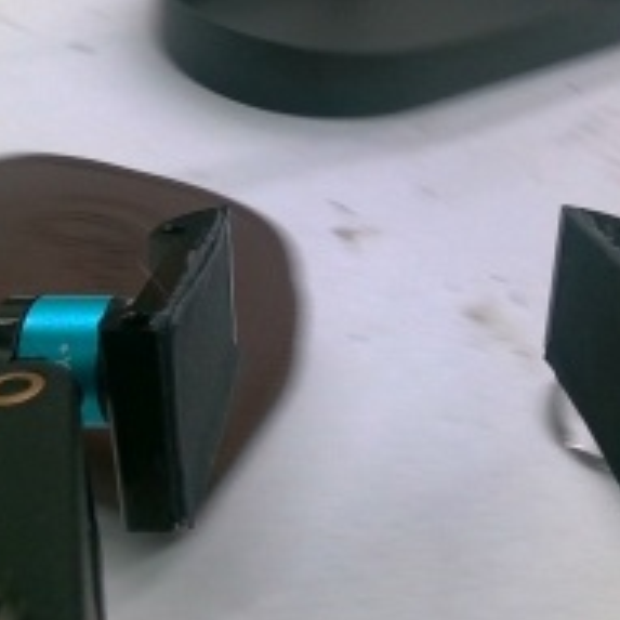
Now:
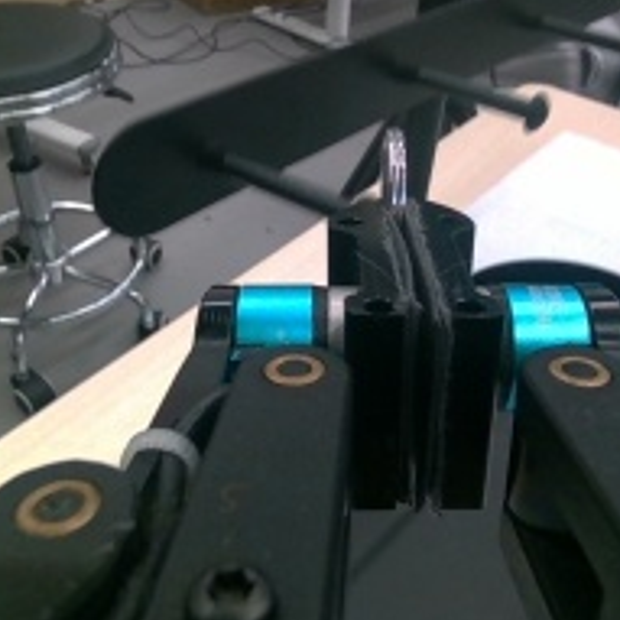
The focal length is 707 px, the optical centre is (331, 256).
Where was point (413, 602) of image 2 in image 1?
[340, 22]
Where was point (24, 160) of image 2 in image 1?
out of view
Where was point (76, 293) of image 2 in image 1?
hidden
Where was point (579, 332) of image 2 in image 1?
on the gripper
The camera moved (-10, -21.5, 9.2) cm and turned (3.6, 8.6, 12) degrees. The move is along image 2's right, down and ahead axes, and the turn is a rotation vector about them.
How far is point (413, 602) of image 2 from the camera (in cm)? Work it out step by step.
Match in image 1: (340, 22)
Lens distortion: small
Without the rotation = (340, 22) rotated by (-3.6, -8.6, -12) degrees = (191, 81)
Disparity in y = 81 - 602 = -521 px
Pixels from centre = 81 - 256 = -175 px
Depth = (focal length · move down - pixels from centre · move ahead) / disparity = (707 · (-21.5) - (-175) · 9.2) / (-521) = (-15200.5 - (-1610)) / (-521) = -13590.5 / (-521) = 26.1 cm
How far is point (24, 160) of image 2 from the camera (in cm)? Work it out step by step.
Match in image 1: out of view, so can't triangulate
Estimated depth ≈ 105.8 cm
